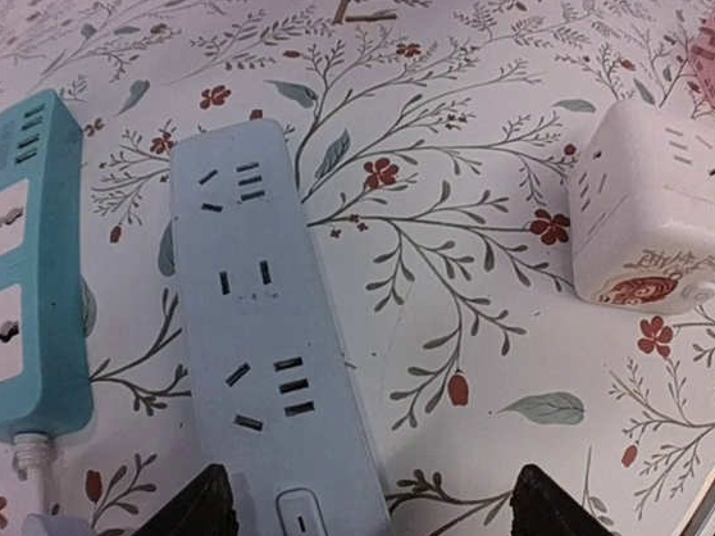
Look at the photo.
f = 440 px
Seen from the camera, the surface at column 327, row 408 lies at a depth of 11.0 cm.
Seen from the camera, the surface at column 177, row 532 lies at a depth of 6.5 cm.
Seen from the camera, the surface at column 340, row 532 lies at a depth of 9.6 cm.
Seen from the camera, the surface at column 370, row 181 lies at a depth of 17.5 cm.
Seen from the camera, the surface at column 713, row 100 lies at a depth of 20.6 cm.
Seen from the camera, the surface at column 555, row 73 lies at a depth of 20.9 cm.
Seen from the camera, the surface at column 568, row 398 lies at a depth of 13.6 cm.
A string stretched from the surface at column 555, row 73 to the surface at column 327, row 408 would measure 21.1 cm.
